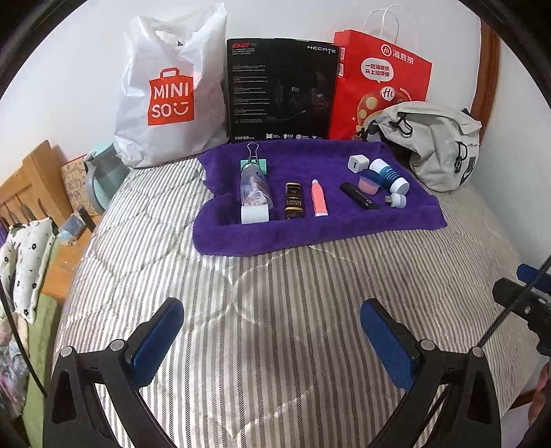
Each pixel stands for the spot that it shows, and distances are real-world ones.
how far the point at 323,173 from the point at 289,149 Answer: 0.078 metres
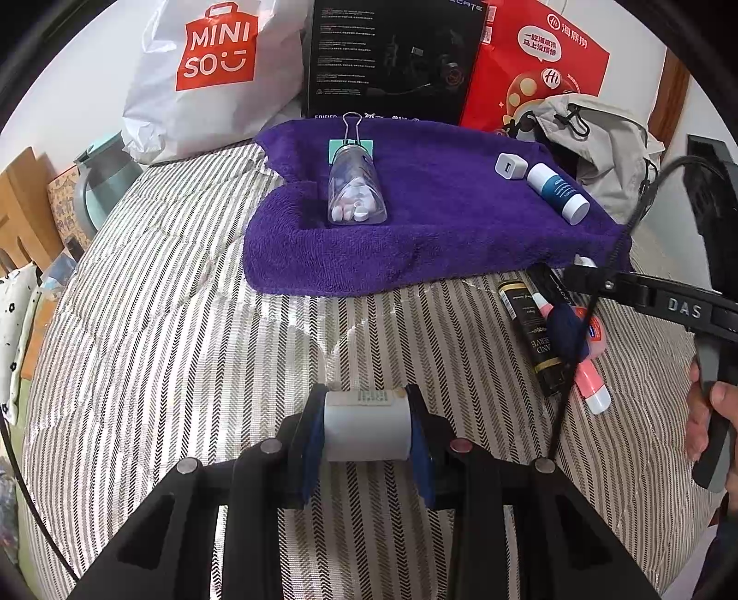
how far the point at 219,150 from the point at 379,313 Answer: 0.304 metres
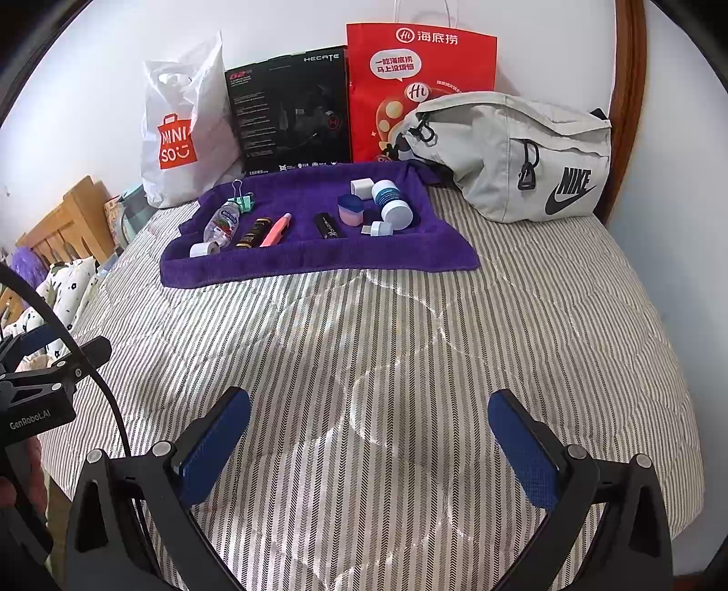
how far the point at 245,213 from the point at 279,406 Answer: 0.312 metres
